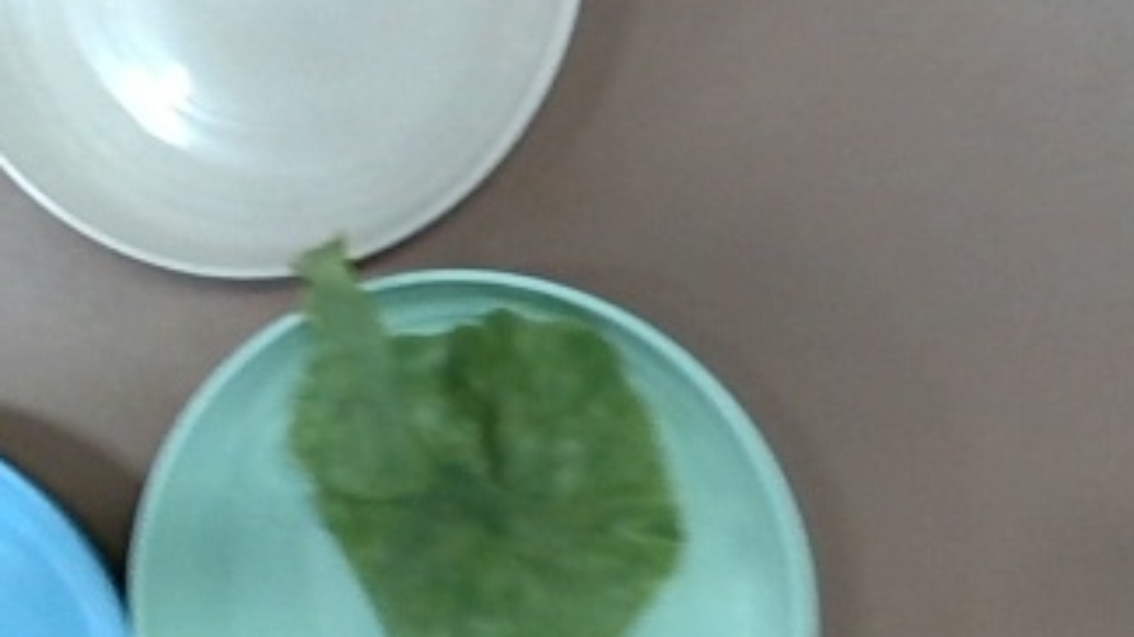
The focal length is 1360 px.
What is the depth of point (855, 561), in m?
0.40
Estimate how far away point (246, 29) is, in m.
0.40
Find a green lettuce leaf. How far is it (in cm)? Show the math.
Pixel: (481, 463)
Edge pixels: (330, 528), (620, 365)
Apparent size = sqrt((620 - 330)**2 + (528 - 365)**2) = 333 px
True size ~ 9.8 cm
Depth = focal length * true size / apparent size = 1360 * 9.8 / 333 = 40.0 cm
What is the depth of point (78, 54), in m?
0.40
